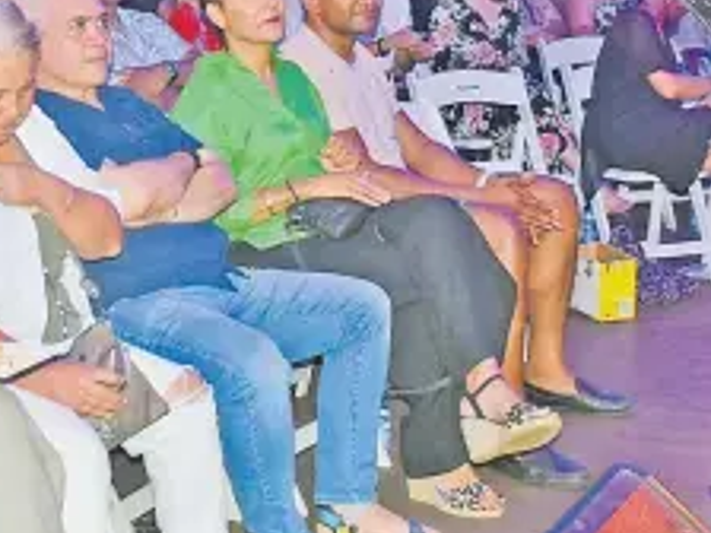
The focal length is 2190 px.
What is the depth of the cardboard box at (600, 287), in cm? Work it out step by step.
Endpoints: (604, 243), (604, 322)
Real size ~ 24.6 cm
Apparent size = 322 - 243 = 79 px
Depth = focal length * real size / apparent size = 2190 * 24.6 / 79 = 681.9 cm
